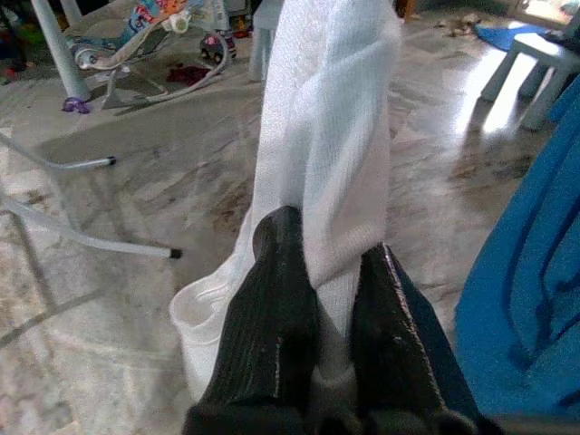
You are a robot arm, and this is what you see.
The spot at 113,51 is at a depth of 147.8 centimetres.
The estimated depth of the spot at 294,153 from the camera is 7.5 centimetres.
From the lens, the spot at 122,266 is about 96.5 centimetres away.
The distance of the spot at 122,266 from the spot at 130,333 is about 19.2 centimetres.
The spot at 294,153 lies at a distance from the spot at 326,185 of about 1.6 centimetres.
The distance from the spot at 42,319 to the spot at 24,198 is 44.2 centimetres.
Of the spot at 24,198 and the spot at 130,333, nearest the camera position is the spot at 130,333.
